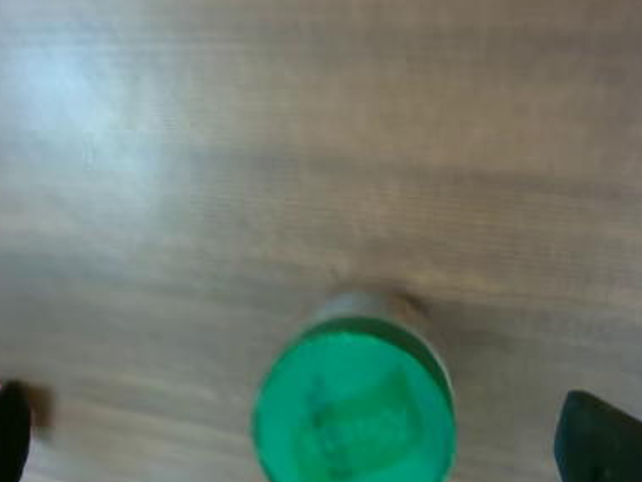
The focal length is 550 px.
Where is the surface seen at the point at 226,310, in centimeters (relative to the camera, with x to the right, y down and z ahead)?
(-4.7, 3.5, 27.3)

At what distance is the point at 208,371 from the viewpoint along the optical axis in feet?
0.908

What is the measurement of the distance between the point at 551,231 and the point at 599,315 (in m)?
0.041

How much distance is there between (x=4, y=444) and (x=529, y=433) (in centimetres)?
22.5

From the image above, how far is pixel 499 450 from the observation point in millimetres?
254

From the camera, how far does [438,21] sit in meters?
0.246

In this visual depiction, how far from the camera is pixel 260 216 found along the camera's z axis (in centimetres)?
26.6

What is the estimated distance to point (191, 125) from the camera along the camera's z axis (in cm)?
26.9

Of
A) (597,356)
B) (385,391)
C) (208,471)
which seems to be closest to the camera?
(385,391)

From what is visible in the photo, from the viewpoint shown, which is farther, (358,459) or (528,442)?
(528,442)

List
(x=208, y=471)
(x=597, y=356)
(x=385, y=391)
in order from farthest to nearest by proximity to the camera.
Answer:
(x=208, y=471) → (x=597, y=356) → (x=385, y=391)

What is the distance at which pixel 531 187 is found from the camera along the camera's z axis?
9.62 inches

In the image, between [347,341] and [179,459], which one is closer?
[347,341]

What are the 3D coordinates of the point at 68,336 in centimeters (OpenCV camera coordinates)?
(-13.6, 5.1, 28.9)

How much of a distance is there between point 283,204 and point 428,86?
0.087 meters

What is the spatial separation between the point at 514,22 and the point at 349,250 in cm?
12.5

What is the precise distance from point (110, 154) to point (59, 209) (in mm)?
42

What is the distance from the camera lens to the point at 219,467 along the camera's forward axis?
27.9 centimetres

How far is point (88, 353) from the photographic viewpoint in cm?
28.8

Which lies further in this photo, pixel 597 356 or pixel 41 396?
pixel 41 396

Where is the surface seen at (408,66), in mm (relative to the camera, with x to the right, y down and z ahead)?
(40, -80, 249)

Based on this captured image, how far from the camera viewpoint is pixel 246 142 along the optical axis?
265 mm

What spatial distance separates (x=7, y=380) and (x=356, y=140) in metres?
0.232
